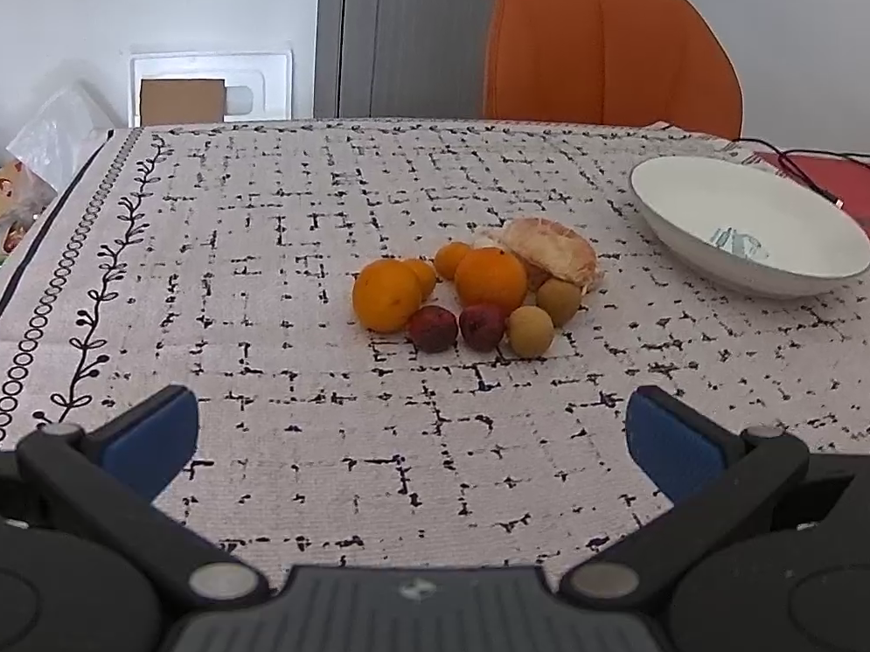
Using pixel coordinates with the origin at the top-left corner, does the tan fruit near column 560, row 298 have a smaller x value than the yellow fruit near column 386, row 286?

no

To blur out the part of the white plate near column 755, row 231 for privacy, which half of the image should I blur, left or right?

right

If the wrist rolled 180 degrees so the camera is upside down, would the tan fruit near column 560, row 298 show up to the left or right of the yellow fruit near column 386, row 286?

left

